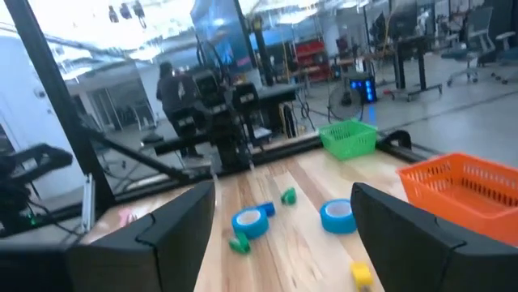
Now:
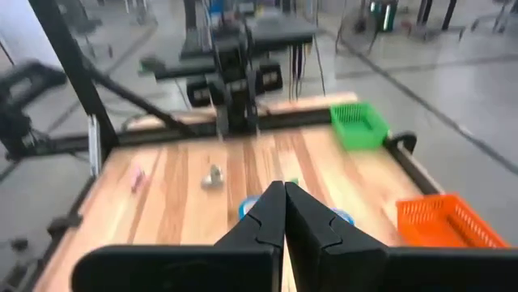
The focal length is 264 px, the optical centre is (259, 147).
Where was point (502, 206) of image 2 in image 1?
out of view
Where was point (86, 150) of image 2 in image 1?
[79, 212]
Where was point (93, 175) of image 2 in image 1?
[84, 231]
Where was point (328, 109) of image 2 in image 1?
[319, 136]
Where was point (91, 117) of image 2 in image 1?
[88, 176]
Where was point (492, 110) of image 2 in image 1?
[499, 142]
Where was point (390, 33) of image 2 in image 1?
[376, 101]
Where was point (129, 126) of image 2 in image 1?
[128, 187]
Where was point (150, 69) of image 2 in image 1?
[150, 144]
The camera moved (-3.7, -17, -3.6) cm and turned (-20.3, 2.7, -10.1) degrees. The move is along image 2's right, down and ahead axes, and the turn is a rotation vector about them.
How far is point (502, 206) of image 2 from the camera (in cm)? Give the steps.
Match in image 1: out of view, so can't triangulate
Depth ≈ 152.3 cm
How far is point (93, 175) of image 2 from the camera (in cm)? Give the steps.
Match in image 1: (84, 231)
Lens distortion: small
With the camera's turn undone = (84, 231) rotated by (20.3, -2.7, 10.1) degrees = (67, 104)
Disparity in y = 104 - 175 = -71 px
Pixels from centre = 104 - 147 = -43 px
Depth = (focal length · move down - pixels from centre · move ahead) / disparity = (264 · (-17) - (-43) · (-3.6)) / (-71) = (-4488 - 154.8) / (-71) = -4642.8 / (-71) = 65.4 cm
